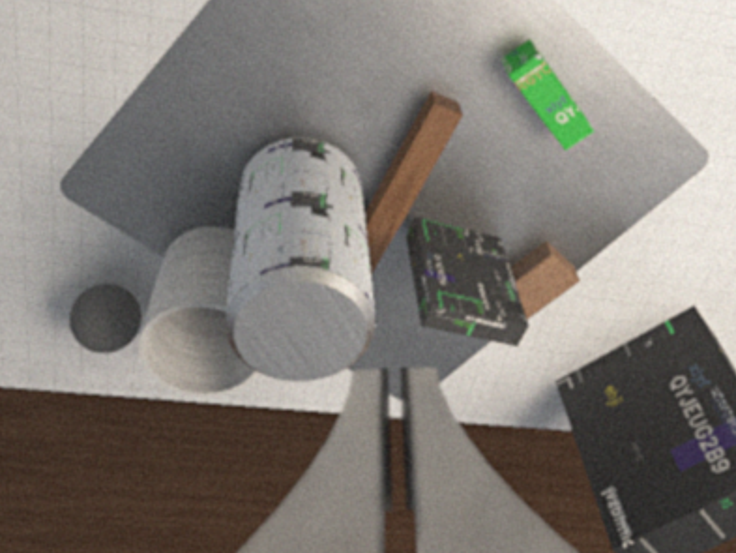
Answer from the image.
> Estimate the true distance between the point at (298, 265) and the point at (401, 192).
0.118 meters
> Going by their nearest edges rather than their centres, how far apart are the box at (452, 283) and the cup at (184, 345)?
0.080 meters
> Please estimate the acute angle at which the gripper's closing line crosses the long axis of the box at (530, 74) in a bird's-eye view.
55 degrees
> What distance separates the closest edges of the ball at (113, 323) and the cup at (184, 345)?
0.014 meters
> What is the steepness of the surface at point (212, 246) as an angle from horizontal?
86 degrees
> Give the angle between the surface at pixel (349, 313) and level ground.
1 degree
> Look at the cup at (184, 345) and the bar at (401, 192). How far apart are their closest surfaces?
0.036 meters
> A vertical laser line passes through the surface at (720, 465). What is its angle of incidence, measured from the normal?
90 degrees
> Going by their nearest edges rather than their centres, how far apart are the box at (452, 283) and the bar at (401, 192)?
0.011 meters
